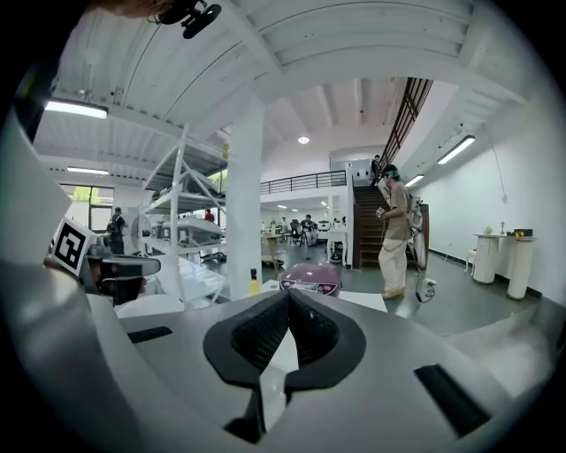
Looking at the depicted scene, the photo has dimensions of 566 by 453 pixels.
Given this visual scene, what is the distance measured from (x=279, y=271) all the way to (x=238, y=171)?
2.037 meters

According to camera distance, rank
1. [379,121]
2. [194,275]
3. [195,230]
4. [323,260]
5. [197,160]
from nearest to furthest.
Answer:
[195,230], [197,160], [194,275], [323,260], [379,121]

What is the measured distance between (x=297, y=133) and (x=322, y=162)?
2.220 meters

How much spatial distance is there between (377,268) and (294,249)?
2877 mm

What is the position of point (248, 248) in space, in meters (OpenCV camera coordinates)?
(-0.372, 0.202, 1.140)

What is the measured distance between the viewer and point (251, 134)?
1.124 m

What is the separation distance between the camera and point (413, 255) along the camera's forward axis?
7.159 feet

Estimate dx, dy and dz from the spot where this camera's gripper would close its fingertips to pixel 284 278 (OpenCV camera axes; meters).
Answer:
(-0.016, 0.158, 0.404)

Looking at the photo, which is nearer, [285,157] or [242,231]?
[242,231]

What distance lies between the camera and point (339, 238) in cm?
277.6

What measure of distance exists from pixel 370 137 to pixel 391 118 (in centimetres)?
148.5

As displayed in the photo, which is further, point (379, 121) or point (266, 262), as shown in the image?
point (379, 121)

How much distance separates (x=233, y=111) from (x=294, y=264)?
299.7 cm

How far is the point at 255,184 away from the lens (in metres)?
1.196

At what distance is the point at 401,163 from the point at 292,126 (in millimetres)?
5732

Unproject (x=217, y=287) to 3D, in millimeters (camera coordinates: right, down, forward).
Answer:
(-674, 577, 1093)

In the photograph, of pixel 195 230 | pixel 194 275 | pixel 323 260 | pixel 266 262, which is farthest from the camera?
pixel 323 260

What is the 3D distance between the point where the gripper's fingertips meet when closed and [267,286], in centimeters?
89.9

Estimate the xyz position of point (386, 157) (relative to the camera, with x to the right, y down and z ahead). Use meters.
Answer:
(3.492, -2.472, 3.889)

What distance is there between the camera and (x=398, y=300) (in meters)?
1.255

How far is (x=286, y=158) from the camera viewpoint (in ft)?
23.812

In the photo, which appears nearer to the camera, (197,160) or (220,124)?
(197,160)

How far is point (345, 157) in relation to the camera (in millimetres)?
6551

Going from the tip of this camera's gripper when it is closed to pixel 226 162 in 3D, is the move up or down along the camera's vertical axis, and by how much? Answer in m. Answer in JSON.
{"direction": "up", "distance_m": 0.716}

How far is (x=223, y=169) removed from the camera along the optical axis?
4.495 feet

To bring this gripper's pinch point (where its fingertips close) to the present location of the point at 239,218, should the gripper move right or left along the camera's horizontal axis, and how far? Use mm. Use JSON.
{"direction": "left", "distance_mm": 417}

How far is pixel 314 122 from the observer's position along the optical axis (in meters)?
5.821
